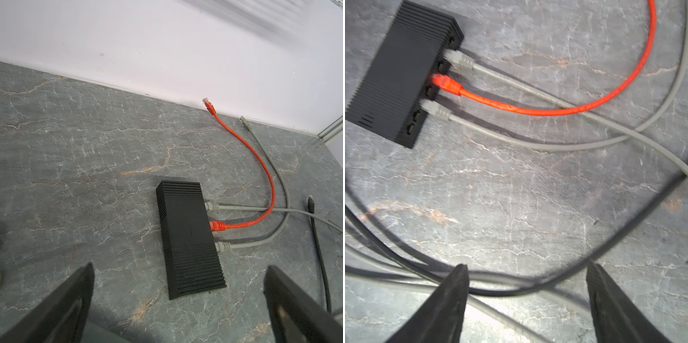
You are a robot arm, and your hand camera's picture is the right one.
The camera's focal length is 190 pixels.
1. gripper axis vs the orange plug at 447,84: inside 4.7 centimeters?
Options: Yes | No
No
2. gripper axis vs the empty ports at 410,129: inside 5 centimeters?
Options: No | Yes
No
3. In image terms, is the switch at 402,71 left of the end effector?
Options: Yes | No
Yes
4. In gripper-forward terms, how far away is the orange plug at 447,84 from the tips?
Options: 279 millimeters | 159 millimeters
159 millimeters
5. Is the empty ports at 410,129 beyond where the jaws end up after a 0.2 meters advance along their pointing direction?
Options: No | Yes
No
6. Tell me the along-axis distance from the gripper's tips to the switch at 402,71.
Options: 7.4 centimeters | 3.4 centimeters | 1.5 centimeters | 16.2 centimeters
16.2 centimeters
